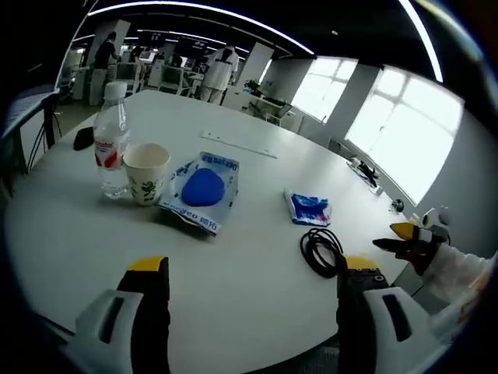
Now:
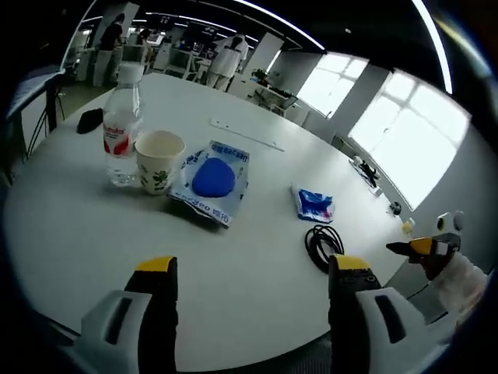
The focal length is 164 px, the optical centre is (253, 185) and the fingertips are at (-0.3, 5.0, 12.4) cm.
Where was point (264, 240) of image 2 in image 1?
[257, 246]
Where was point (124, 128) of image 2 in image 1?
[113, 142]
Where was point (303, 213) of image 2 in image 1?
[297, 217]
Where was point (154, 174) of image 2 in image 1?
[142, 185]
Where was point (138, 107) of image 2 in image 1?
[124, 122]
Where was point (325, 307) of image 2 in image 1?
[330, 308]
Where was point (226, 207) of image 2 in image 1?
[214, 215]
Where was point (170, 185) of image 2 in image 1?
[159, 195]
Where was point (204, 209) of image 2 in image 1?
[192, 218]
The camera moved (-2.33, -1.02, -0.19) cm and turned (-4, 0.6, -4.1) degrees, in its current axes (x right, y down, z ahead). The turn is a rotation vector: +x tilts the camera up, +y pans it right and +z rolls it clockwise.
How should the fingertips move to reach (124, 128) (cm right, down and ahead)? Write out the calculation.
Same point in image 1: (113, 142)
Lens distortion: too large to triangulate
Depth ~ 14.1 cm
Right of the camera ~ -15.2 cm
Down from the camera ~ -6.7 cm
Offset = (right, down, depth) - fingertips = (-15.2, -6.7, 14.1) - (-0.3, 5.0, 12.4) = (-14.9, -11.7, 1.7) cm
Between the fingers? no
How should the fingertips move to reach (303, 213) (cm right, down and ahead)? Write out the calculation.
Same point in image 1: (297, 217)
Lens distortion: small
Corrected for the turn = (297, 217) rotated by (4, -0.6, 4.1) degrees = (293, 208)
Shift in x = 293 - 303 = -10 px
Pixels from centre = 293 - 253 = 40 px
Depth = (focal length * move right - pixels from centre * move ahead) / shift = (164 * (-2.33) - 40 * (-0.19)) / (-10) = (-382.12 - (-7.6)) / (-10) = -374.52 / (-10) = 37.5 cm
Right of the camera ~ 11.8 cm
Down from the camera ~ 6.5 cm
Offset = (right, down, depth) - fingertips = (11.8, 6.5, 37.5) - (-0.3, 5.0, 12.4) = (12.1, 1.5, 25.1) cm
Between the fingers? no
